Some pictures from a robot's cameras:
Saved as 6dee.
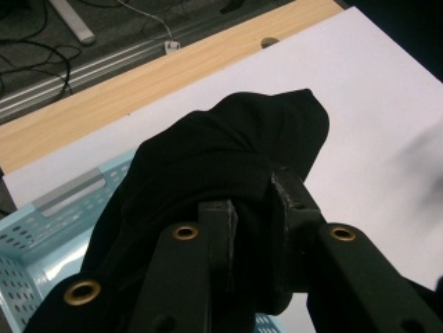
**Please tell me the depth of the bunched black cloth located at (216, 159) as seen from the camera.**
97 millimetres

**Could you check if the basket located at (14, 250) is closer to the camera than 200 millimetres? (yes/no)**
no

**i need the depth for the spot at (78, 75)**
1320 millimetres

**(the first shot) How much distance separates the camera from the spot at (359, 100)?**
588 millimetres

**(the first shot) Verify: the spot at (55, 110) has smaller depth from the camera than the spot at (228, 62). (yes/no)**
yes

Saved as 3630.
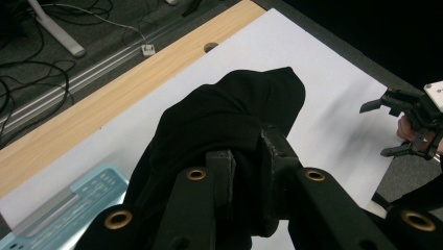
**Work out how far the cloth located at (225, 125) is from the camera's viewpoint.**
96 millimetres

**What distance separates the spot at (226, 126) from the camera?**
96 millimetres

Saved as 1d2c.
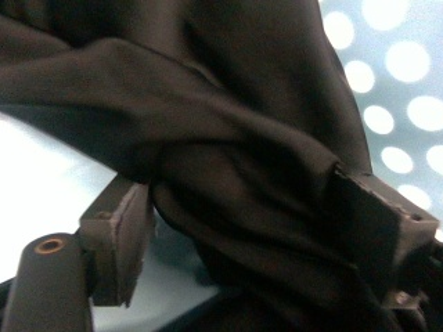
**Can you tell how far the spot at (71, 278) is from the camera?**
56 millimetres

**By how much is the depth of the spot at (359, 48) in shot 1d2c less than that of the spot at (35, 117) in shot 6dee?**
351 millimetres

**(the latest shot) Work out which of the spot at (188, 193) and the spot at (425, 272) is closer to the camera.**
the spot at (425, 272)

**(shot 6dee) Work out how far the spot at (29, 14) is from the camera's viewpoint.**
1425 millimetres

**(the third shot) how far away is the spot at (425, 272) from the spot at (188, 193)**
66 millimetres

